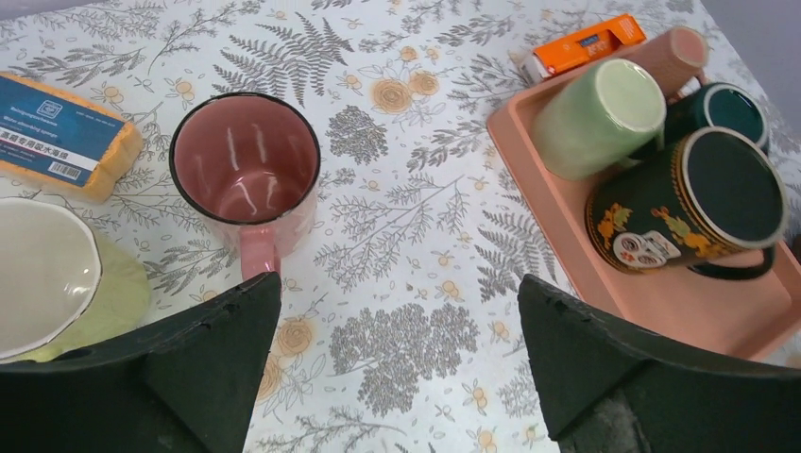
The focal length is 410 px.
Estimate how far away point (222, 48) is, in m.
0.386
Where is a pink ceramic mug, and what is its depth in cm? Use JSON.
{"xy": [246, 146], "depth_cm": 29.7}
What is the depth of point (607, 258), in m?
0.390
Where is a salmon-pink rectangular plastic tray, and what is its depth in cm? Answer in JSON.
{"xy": [735, 318], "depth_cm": 41.7}
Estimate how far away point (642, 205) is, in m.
0.337
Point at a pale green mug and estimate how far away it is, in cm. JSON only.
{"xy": [602, 117], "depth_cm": 33.6}
